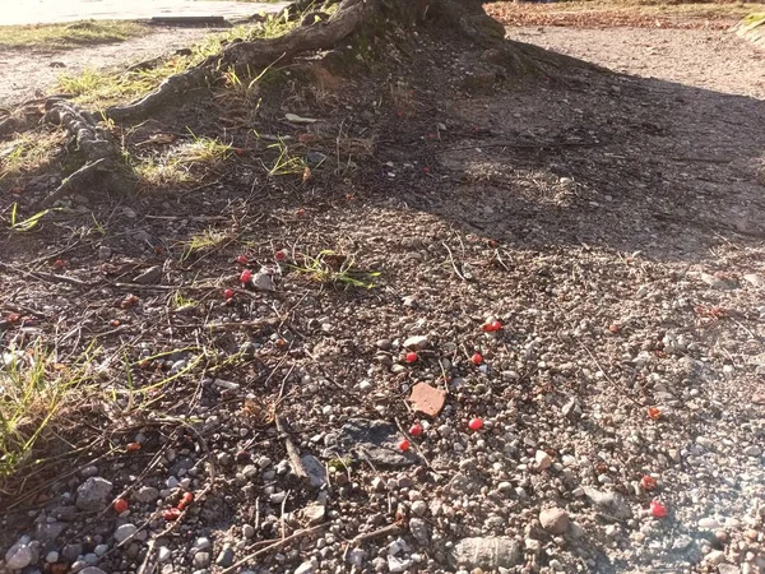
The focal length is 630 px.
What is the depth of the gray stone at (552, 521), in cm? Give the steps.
Edge pixels: (538, 520), (569, 520)
True size ≈ 2.4 cm
Size in pixels = 569 - 538 = 31 px
Depth = focal length × true size / size in pixels = 630 × 2.4 / 31 = 48.8 cm
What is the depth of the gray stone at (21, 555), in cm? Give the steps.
Edge pixels: (35, 541), (7, 569)
True size ≈ 2.8 cm
Size in pixels = √((35 - 7)² + (569 - 541)²) = 40 px
Depth = focal length × true size / size in pixels = 630 × 2.8 / 40 = 44.1 cm
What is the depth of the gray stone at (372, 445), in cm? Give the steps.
Edge pixels: (338, 450), (417, 456)
True size ≈ 7.0 cm
Size in pixels = √((417 - 338)² + (456 - 450)²) = 79 px
Depth = focal length × true size / size in pixels = 630 × 7.0 / 79 = 55.8 cm
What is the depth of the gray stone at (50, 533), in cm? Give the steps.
Edge pixels: (35, 532), (64, 529)
True size ≈ 2.1 cm
Size in pixels = √((64 - 35)² + (532 - 529)²) = 29 px
Depth = focal length × true size / size in pixels = 630 × 2.1 / 29 = 45.6 cm
